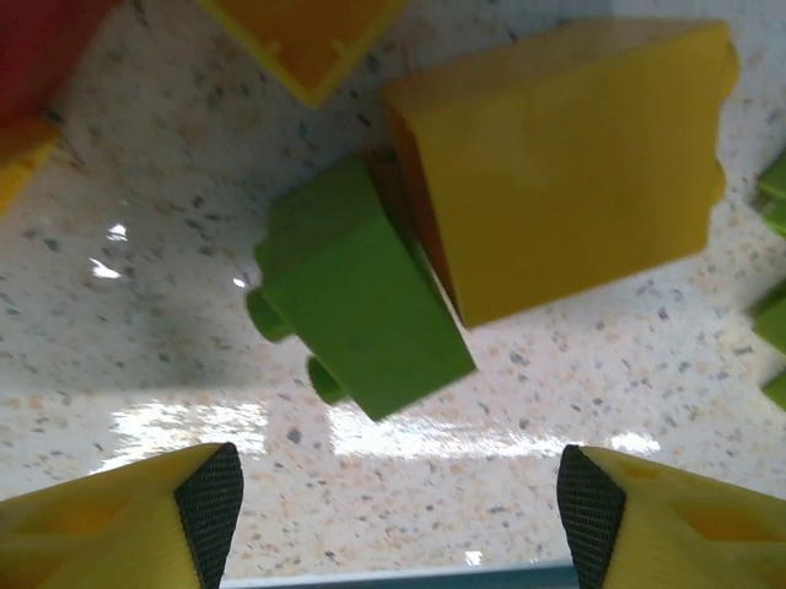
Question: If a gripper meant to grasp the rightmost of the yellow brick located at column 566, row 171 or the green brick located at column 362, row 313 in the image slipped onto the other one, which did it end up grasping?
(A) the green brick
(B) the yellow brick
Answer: A

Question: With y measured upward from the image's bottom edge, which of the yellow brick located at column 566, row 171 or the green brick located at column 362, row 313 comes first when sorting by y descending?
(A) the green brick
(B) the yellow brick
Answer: B

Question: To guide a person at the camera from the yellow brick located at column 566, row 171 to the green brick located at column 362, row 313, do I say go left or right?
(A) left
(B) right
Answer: A

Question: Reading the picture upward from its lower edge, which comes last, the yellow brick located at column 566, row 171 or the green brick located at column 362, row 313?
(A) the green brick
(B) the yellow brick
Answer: B

